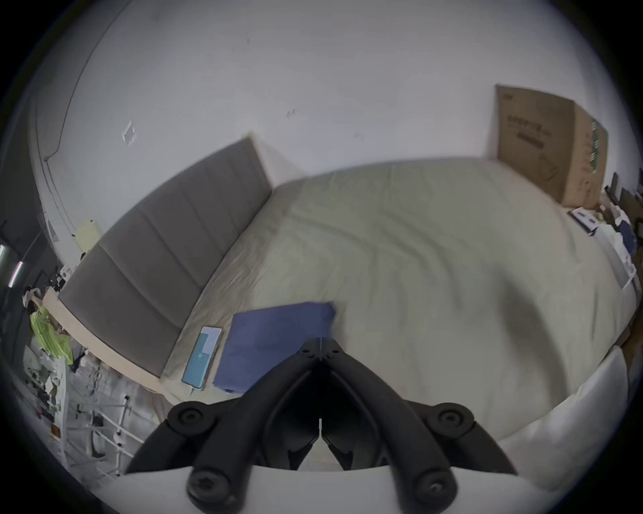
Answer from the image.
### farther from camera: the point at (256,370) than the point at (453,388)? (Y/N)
Y.

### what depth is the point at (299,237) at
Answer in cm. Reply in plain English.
Maybe 62.6 centimeters.

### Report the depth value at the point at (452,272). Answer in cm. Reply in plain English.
The point at (452,272) sits about 36.3 centimeters away.

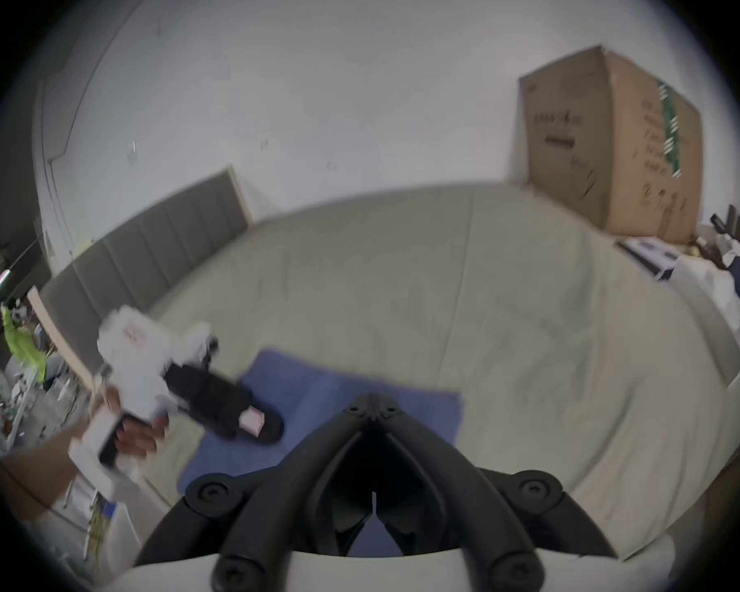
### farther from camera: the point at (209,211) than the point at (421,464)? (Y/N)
Y.

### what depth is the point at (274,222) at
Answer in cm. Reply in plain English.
Maybe 106.3 centimeters.

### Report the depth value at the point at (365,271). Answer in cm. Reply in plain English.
The point at (365,271) sits about 44.4 centimeters away.

